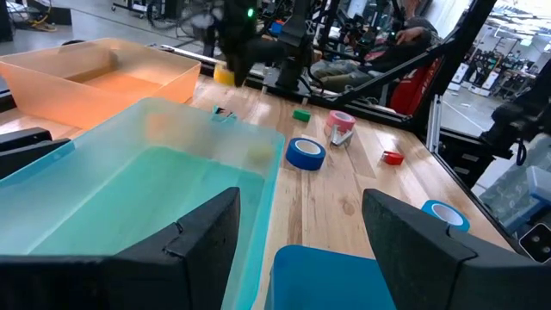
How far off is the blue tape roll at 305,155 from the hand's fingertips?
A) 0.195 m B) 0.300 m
B
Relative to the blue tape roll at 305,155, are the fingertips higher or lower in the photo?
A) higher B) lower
B
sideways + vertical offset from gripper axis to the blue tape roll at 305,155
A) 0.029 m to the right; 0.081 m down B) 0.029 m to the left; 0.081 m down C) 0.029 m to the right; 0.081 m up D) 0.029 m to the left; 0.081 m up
A
